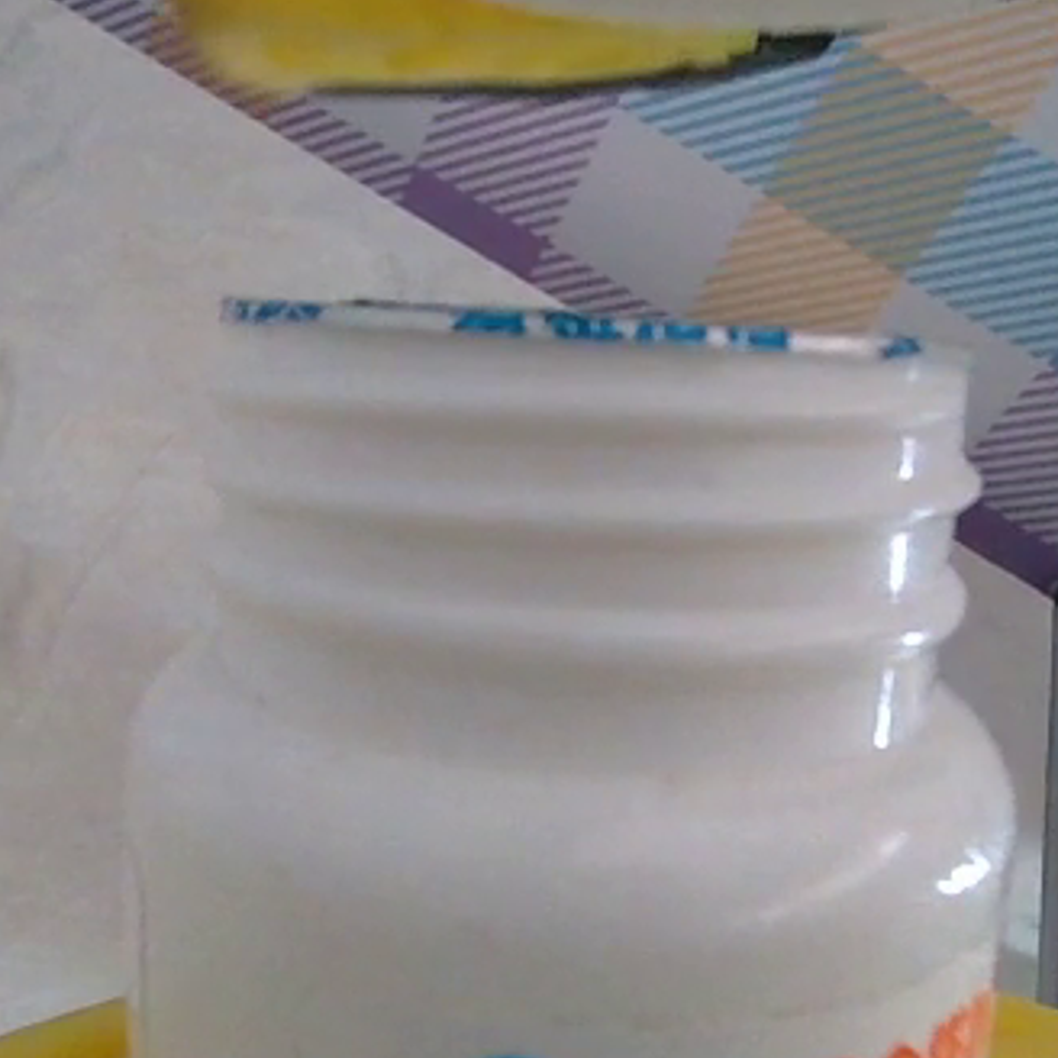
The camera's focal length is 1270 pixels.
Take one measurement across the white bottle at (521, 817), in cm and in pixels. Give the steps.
Physical size ~ 4.2 cm
Edge pixels: (133, 817), (1011, 817)
Apparent size = 1011 - 133 = 878 px
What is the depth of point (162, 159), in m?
0.602
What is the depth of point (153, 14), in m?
0.721
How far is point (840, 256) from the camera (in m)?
0.667
